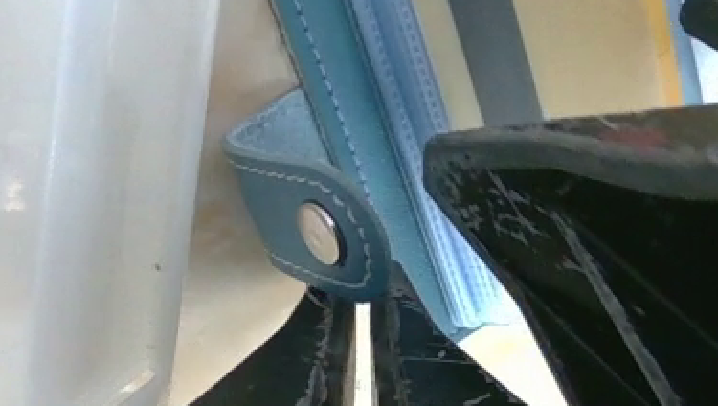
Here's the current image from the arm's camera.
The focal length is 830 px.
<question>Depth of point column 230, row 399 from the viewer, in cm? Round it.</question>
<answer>9</answer>
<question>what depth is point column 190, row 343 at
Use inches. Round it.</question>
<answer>6</answer>
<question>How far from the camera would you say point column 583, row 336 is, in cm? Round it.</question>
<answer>12</answer>
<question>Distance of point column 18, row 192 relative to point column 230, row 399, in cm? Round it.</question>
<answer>5</answer>
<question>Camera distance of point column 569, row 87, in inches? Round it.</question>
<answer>7</answer>
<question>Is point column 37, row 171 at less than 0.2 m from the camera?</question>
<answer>Yes.</answer>
